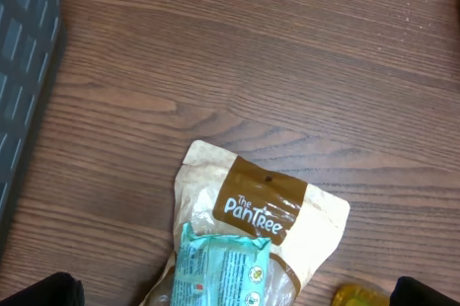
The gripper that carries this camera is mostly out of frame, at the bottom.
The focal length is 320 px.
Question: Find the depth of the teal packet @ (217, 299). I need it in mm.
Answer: 242mm

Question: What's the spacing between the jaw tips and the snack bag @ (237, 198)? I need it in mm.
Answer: 177mm

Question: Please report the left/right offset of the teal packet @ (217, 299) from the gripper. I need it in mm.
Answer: left by 10mm

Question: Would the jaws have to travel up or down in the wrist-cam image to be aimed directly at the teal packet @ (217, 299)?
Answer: down

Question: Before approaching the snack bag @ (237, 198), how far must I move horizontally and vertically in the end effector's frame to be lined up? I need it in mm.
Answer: right by 5mm / down by 63mm

